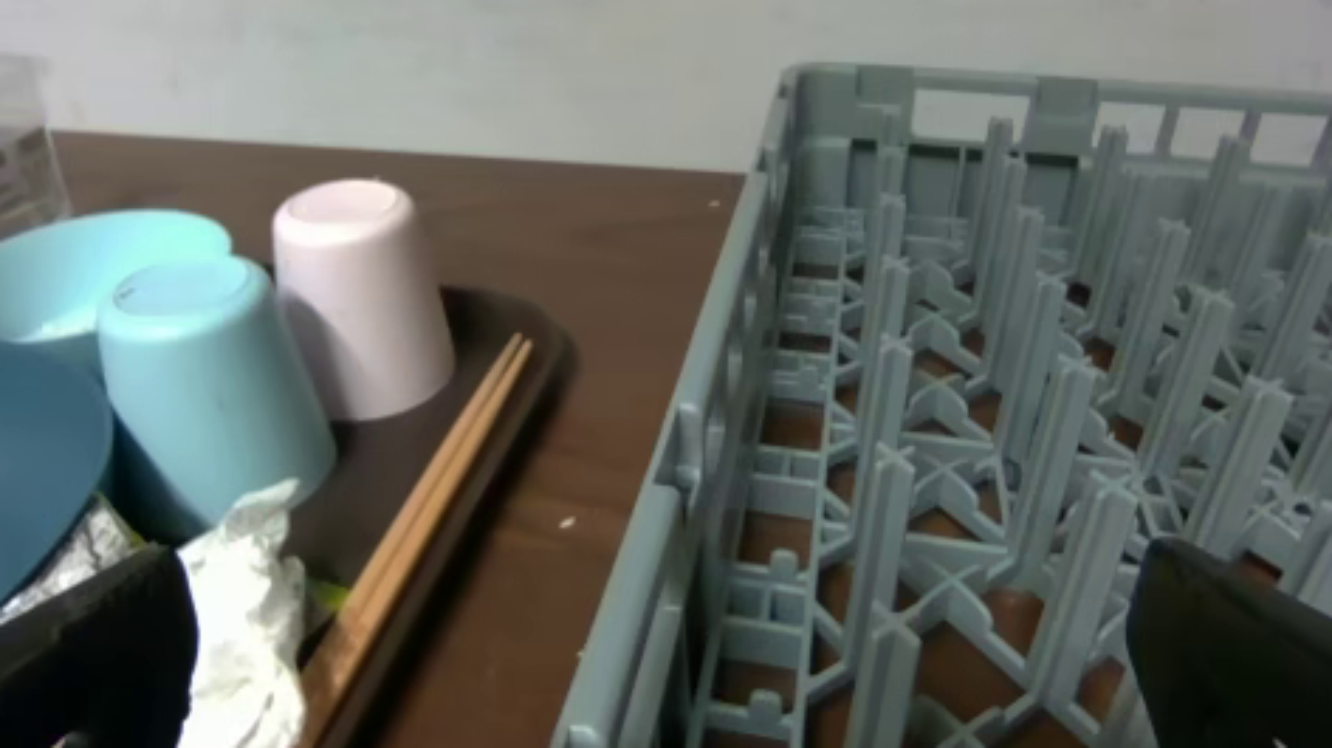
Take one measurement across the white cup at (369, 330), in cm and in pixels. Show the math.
True size ~ 9.9 cm
Endpoints: (328, 185), (393, 413)
Apparent size = sqrt((393 - 328)**2 + (413 - 185)**2) = 237 px
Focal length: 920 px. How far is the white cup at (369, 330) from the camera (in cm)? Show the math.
Distance = focal length * true size / apparent size = 920 * 9.9 / 237 = 38.4 cm
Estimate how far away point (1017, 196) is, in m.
0.42
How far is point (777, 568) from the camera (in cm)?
29.0
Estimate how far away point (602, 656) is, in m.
0.17
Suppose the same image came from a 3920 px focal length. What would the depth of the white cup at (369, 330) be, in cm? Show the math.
Distance = focal length * true size / apparent size = 3920 * 9.9 / 237 = 163.7 cm
